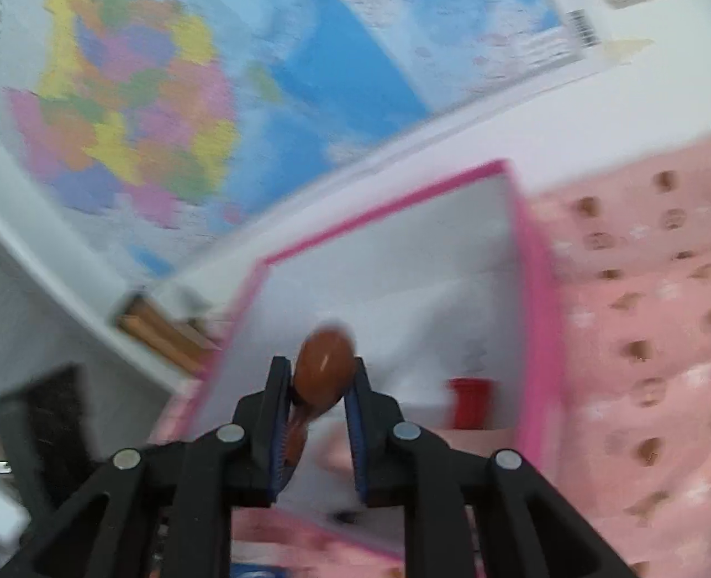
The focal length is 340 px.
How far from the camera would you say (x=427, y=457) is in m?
0.072

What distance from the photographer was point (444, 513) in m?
0.055

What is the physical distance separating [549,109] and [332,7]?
173 mm

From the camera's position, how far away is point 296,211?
0.357 meters

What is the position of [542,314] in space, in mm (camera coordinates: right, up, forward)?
(98, -13, 158)

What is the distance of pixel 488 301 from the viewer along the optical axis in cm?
27.7

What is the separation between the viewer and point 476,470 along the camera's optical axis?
6.9 cm

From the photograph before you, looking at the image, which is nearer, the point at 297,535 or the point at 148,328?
the point at 297,535

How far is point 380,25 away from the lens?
0.187 metres

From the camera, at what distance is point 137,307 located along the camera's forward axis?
0.463 m

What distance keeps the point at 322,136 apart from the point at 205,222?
0.230 metres

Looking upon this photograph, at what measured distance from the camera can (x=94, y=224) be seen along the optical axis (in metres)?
0.532

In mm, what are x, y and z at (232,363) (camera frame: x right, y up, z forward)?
(-124, -76, 325)

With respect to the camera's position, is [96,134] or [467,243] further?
[96,134]

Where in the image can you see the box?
(538, 289)

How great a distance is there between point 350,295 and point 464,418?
21.3 cm

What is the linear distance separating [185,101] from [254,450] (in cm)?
33.6

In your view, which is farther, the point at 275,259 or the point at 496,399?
the point at 275,259
